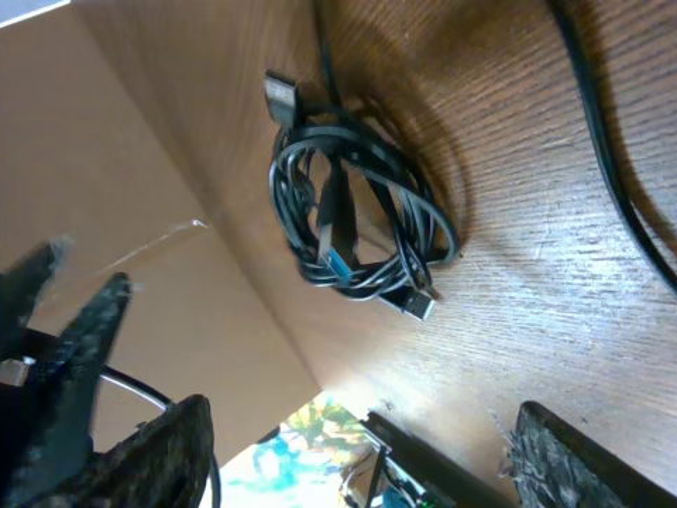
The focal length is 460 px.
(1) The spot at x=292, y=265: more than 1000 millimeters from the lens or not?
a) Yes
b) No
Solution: b
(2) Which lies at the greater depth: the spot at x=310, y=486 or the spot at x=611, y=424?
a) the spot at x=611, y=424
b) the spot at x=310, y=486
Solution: b
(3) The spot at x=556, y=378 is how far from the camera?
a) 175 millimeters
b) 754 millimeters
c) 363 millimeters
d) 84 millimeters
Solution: a
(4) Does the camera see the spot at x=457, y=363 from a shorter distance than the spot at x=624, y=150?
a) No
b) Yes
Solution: a
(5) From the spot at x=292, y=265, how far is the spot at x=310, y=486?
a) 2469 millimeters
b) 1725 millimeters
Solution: a
